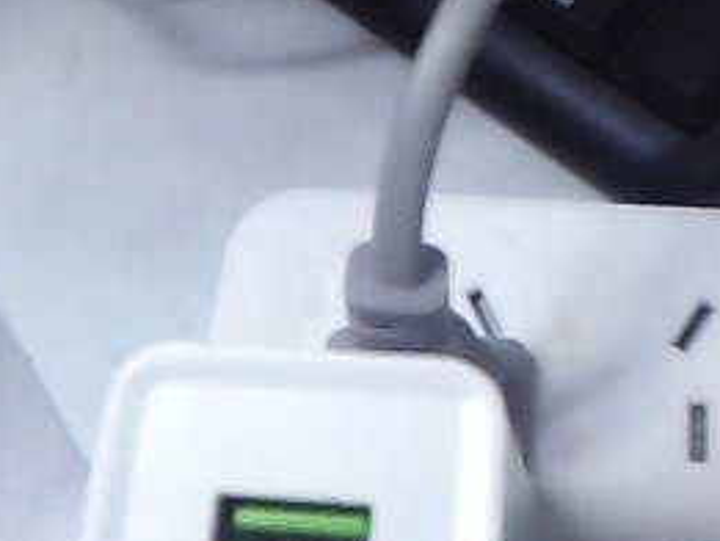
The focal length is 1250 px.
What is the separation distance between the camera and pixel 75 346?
0.217m

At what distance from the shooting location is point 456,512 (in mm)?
108

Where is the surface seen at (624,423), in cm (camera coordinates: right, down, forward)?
(3.6, 2.1, 17.0)

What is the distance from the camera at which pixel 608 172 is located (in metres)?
0.205

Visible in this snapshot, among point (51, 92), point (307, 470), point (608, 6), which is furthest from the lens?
point (51, 92)

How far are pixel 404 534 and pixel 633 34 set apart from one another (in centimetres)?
12.0

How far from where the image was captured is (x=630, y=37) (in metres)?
0.203

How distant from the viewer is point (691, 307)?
0.575 feet

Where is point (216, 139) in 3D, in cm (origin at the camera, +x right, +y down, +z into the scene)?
(-2.6, -2.4, 22.6)

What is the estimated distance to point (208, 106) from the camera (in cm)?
22.9

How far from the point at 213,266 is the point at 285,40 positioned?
4.6 centimetres

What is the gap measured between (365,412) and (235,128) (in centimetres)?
12.3

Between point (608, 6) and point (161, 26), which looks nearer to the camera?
point (608, 6)

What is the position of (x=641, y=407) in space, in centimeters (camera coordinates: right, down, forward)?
(3.8, 1.8, 17.0)

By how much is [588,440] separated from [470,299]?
0.088 feet

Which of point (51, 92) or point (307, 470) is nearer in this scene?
point (307, 470)

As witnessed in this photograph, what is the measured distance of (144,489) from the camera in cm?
11.3

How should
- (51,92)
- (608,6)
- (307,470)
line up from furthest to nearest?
(51,92) > (608,6) > (307,470)

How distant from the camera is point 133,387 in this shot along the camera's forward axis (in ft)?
0.382

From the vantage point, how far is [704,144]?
200 millimetres

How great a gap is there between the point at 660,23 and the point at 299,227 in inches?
2.67

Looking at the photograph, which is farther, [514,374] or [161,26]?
[161,26]
